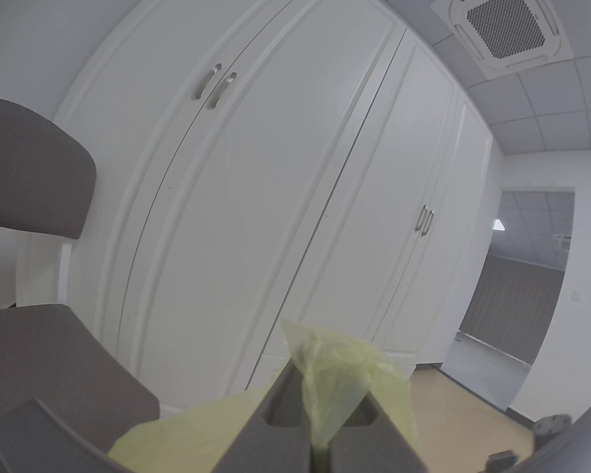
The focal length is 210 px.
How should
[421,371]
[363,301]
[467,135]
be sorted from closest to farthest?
[363,301] → [467,135] → [421,371]

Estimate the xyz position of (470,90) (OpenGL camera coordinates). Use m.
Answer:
(1.804, 1.582, -1.447)

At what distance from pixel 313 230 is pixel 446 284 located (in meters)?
0.734

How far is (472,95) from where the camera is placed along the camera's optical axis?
1.483 metres

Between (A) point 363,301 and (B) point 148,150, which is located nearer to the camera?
(B) point 148,150

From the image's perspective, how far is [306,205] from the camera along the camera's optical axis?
0.549 meters

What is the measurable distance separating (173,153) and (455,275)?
1179mm

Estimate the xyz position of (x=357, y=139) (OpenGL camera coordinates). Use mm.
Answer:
(181, 290, -567)

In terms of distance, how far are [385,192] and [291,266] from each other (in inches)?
14.85

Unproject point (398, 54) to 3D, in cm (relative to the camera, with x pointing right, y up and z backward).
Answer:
(37.0, 69.6, -57.1)

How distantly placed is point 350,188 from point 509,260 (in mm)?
7165

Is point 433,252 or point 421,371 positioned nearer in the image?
point 433,252

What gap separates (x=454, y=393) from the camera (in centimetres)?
133.5

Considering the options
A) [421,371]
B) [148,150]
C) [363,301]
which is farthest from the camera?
[421,371]

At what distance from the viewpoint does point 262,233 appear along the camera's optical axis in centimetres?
52.3

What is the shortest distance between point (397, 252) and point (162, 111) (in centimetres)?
80.6

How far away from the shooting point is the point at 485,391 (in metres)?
1.399

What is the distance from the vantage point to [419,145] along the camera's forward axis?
0.646 meters

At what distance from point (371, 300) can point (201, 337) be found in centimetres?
54.2

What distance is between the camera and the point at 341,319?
2.079 feet

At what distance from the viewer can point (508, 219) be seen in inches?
116.44

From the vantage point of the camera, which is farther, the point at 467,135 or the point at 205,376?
the point at 467,135

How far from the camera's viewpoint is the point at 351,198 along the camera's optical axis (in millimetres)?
587
